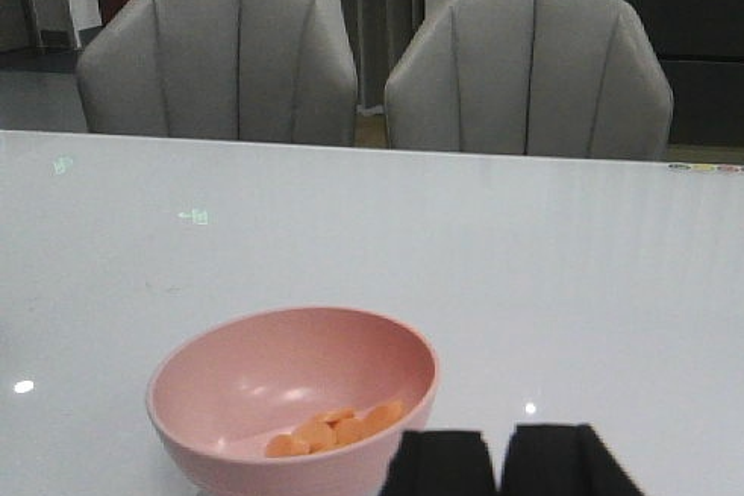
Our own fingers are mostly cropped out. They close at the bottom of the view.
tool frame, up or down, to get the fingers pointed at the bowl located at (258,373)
down

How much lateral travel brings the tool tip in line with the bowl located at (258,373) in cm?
11.7 cm to the left

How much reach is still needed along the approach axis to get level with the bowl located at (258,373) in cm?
23.9 cm

